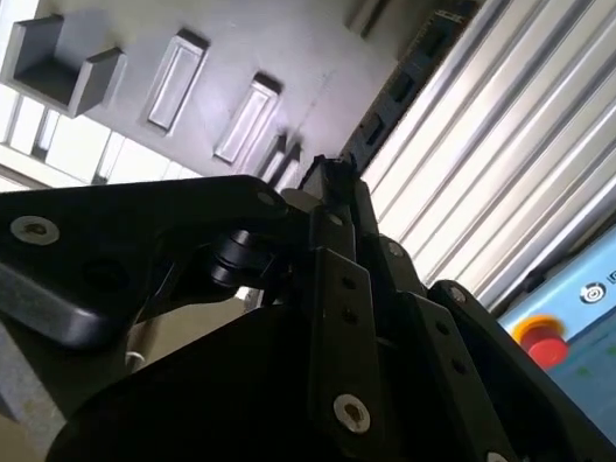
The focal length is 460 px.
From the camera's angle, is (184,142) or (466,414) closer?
(466,414)

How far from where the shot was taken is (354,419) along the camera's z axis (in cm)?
6.3

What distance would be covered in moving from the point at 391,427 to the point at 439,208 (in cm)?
26.0

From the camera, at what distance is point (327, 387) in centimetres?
6.5

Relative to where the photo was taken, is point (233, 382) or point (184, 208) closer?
point (233, 382)

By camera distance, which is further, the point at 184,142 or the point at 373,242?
the point at 184,142

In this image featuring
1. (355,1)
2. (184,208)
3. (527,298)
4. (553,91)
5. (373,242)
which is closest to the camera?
(184,208)

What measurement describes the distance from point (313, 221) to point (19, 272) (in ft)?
0.21

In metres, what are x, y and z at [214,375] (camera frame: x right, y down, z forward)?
(-0.014, 0.022, 0.071)

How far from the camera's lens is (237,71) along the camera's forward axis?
263mm

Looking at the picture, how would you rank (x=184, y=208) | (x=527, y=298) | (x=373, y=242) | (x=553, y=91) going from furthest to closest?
(x=527, y=298), (x=553, y=91), (x=373, y=242), (x=184, y=208)

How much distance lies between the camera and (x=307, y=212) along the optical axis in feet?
0.40

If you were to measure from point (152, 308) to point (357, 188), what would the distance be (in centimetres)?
7.9

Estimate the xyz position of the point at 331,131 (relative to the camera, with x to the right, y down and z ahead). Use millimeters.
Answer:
(15, -61, 280)

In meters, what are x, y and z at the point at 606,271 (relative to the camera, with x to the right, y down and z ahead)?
(0.199, 0.027, 0.301)

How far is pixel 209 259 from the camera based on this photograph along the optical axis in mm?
104

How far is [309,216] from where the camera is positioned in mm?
119

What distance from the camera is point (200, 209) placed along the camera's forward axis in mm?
95

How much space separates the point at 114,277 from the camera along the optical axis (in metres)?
0.07

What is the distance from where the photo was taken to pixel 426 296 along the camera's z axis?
111 mm

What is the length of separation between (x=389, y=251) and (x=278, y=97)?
0.17 metres

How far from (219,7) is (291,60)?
0.154 ft

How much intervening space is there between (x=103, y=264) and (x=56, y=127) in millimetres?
257
